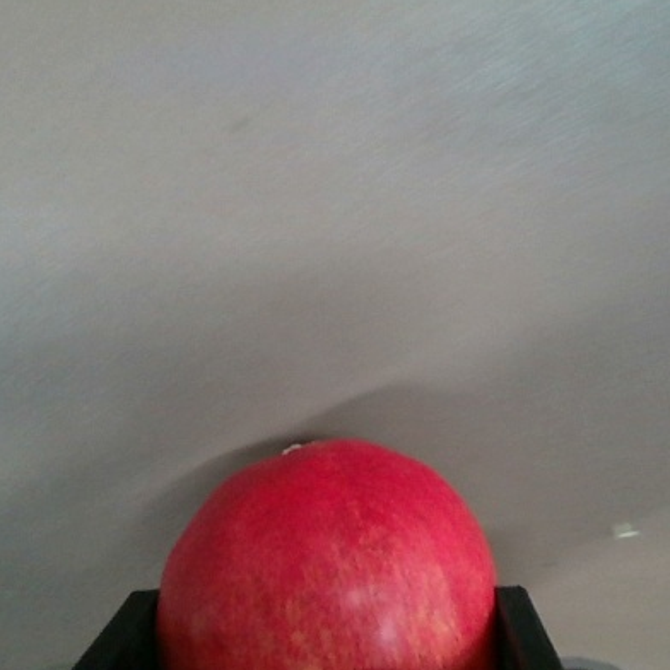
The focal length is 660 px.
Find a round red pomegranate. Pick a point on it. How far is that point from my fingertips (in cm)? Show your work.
Where the fingertips would meet: at (329, 609), depth ≈ 16.4 cm
Round red pomegranate: at (325, 614), depth ≈ 11.4 cm
Ahead = object depth - fingertip depth = 11.4 - 16.4 = -5.0 cm
Right of the fingertips ≈ 0.3 cm
Down from the fingertips ≈ -1.7 cm
Total distance = sqrt(ahead^2 + right^2 + down^2) = sqrt((-5.0)^2 + 0.3^2 + (-1.7)^2) = 5.3 cm
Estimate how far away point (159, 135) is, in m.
0.158
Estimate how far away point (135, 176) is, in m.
0.160
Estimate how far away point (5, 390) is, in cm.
17.0
